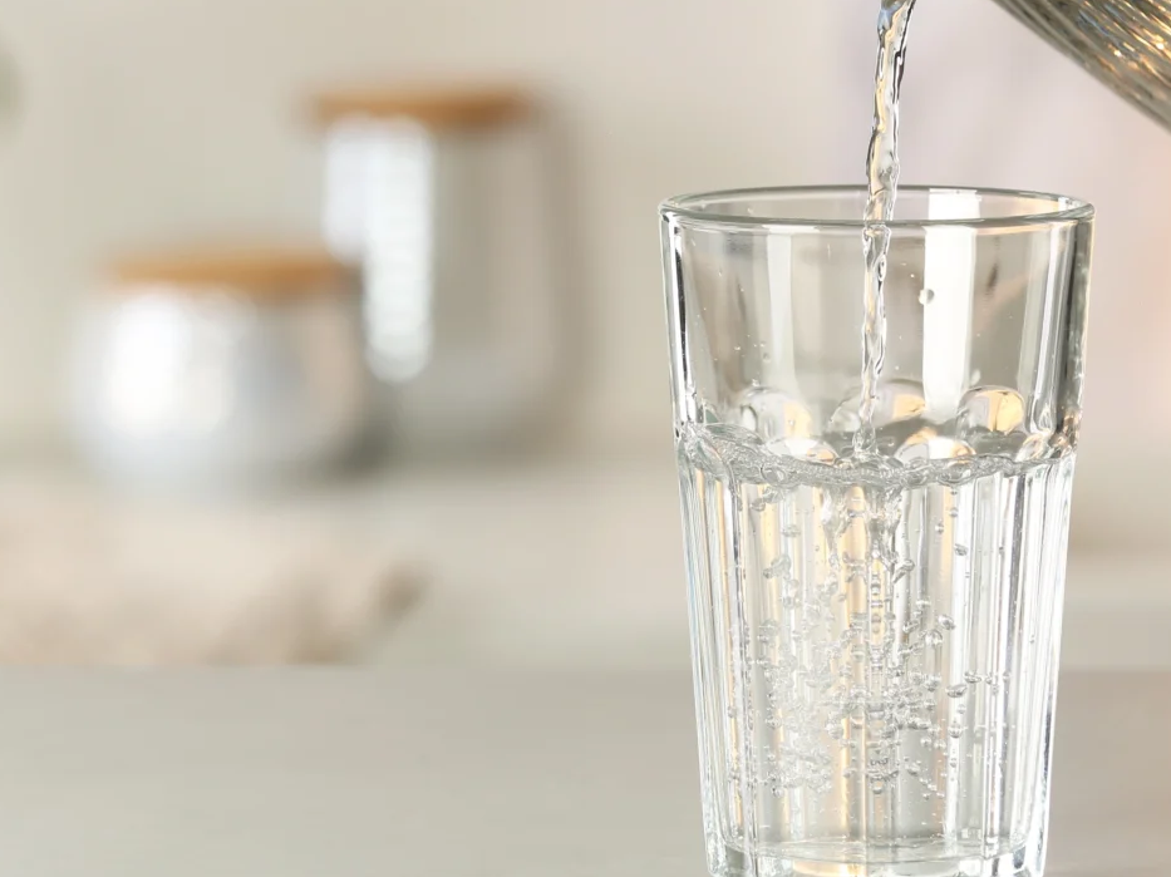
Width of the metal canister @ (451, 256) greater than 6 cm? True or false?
True.
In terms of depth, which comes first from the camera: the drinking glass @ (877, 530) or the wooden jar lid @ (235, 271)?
The drinking glass.
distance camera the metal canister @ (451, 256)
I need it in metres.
About 1.800 m.
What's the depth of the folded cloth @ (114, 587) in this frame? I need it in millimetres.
About 1525 mm.
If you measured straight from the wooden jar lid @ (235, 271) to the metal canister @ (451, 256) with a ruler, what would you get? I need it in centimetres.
About 13.1 cm.
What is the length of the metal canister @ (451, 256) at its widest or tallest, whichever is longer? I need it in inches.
About 6.4 in.
